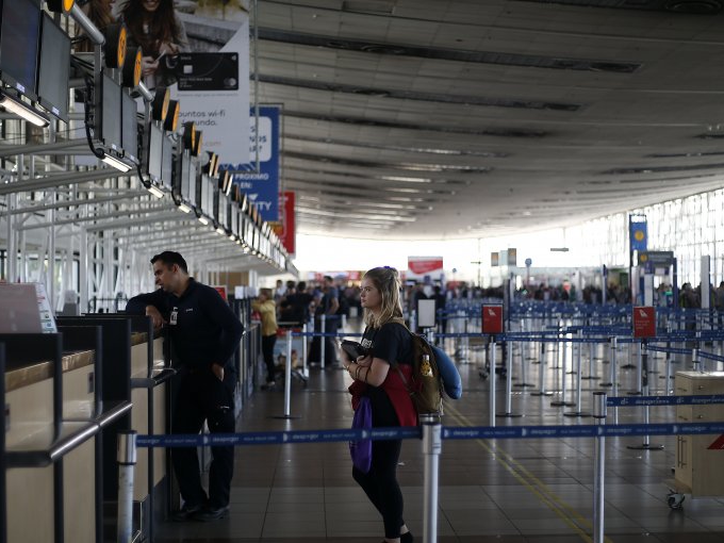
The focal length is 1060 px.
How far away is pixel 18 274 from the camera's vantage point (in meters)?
17.1

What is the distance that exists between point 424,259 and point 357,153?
20.1ft

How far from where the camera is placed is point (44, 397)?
3920 millimetres

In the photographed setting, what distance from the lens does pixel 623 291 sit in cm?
4832

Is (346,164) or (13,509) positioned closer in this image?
(13,509)

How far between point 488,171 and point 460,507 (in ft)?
128

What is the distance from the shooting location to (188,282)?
24.4ft

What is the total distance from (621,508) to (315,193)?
55.3m

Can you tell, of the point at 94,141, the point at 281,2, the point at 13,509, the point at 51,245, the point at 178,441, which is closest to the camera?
the point at 13,509

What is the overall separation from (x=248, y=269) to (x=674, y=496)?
37.3 meters

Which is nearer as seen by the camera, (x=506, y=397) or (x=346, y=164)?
(x=506, y=397)

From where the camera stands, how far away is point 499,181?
4955 cm

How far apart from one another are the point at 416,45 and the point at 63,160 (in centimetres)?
797

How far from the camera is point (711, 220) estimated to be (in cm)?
5575

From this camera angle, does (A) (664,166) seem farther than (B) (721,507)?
Yes

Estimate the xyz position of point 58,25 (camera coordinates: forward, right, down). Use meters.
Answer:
(6.50, -1.85, -1.50)

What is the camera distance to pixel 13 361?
3956 mm

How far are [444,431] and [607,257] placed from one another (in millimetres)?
74633

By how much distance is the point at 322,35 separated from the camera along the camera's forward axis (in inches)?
916

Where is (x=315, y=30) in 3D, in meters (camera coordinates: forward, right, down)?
(22.81, -1.00, -5.19)

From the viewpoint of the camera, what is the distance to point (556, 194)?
2187 inches

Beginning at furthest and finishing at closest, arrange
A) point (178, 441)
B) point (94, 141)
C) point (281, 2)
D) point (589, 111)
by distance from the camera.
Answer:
point (589, 111)
point (281, 2)
point (94, 141)
point (178, 441)

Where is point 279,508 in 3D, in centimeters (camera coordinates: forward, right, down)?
(765, -59, 171)
